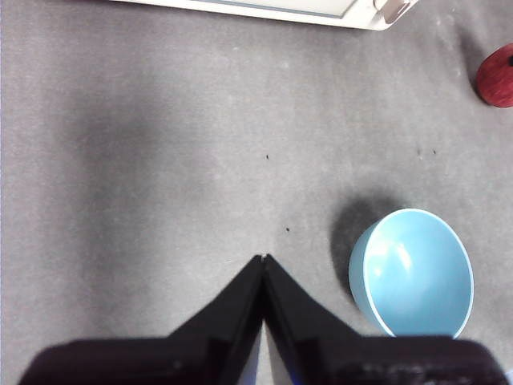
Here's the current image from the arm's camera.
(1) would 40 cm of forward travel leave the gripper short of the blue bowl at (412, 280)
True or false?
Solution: false
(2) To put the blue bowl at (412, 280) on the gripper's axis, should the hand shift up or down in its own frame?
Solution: down
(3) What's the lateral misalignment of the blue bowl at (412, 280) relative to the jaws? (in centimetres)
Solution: right: 15 cm
